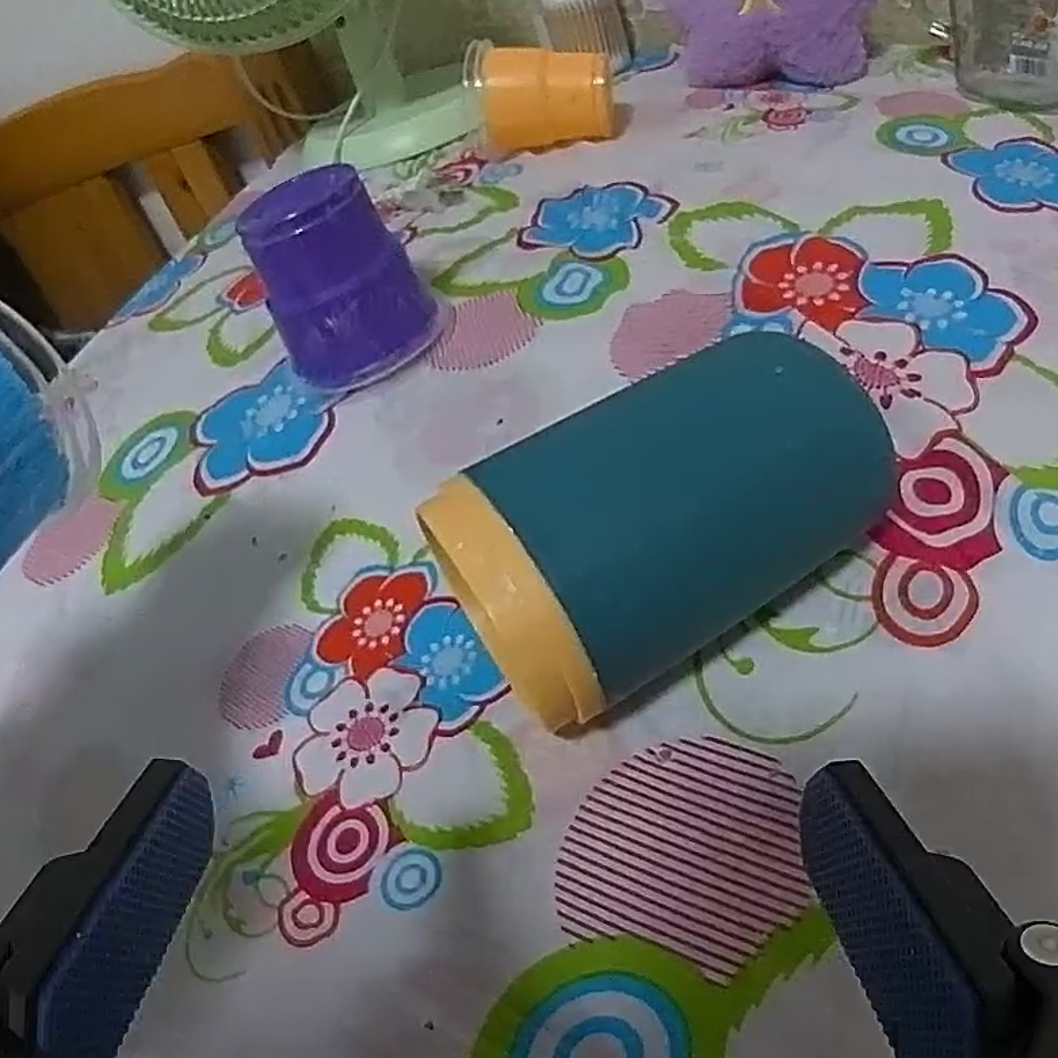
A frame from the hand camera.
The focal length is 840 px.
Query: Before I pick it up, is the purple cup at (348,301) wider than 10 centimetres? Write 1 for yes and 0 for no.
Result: 0
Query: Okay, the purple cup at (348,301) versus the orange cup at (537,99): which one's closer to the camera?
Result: purple cup
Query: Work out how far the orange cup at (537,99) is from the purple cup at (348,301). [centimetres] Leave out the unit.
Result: 22
